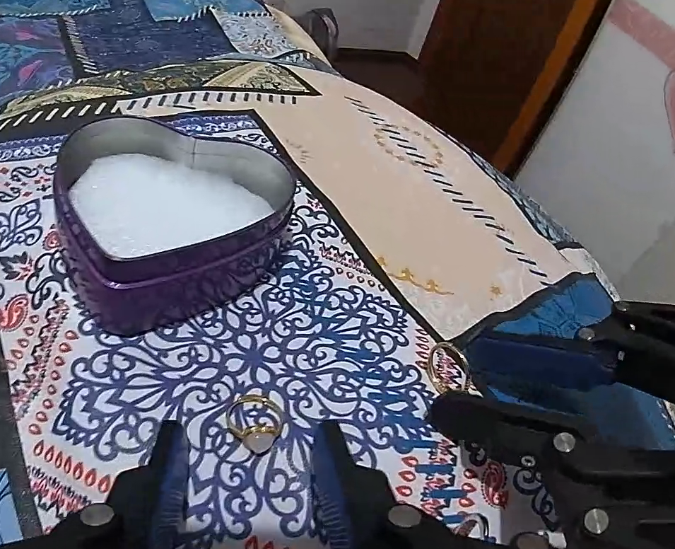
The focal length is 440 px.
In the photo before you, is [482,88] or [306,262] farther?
[482,88]

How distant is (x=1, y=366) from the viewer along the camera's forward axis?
118 millimetres

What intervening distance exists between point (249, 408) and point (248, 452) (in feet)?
0.051

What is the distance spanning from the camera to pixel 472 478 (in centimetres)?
13.5

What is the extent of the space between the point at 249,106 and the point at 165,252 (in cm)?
18.6

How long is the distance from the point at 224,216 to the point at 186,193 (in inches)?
0.86

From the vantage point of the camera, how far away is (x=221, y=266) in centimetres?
14.6

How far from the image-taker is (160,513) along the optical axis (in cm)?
7.3

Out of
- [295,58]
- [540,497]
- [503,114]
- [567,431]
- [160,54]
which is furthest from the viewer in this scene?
[503,114]

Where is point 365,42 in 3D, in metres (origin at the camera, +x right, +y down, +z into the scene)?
(0.184, -1.130, 1.914)

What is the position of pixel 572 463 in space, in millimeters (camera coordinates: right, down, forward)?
(65, 46, 95)

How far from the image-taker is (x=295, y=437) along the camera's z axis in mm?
132

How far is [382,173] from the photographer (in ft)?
0.896

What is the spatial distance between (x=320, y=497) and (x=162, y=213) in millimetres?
114

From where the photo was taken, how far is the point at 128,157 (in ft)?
0.585

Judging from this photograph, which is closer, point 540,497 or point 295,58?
point 540,497

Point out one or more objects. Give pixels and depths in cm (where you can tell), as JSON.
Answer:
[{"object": "purple heart-shaped tin", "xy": [172, 237]}, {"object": "pale stone", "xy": [255, 424], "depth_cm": 13.0}]

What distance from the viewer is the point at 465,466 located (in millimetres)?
138
